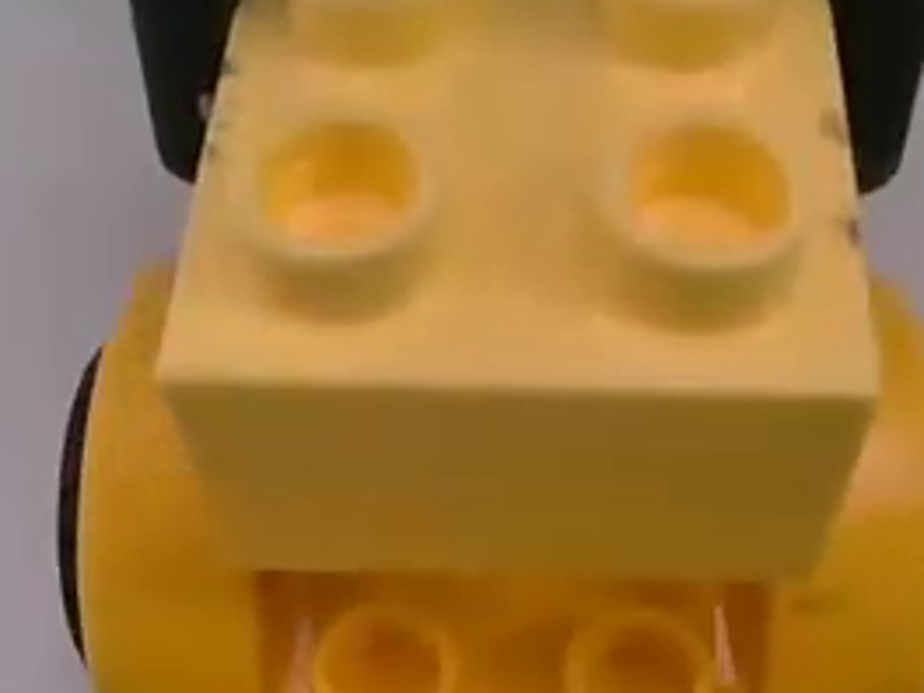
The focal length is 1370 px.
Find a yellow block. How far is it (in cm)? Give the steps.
Location: (519, 292)
Opposite edges: (190, 229), (855, 229)
Apparent size = 855 − 190 = 665 px
Physical size ≈ 3.2 cm
Distance = focal length × physical size ÷ apparent size = 1370 × 3.2 ÷ 665 = 6.6 cm
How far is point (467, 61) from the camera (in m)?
0.072
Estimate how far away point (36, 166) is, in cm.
14.2
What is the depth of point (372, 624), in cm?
8.3
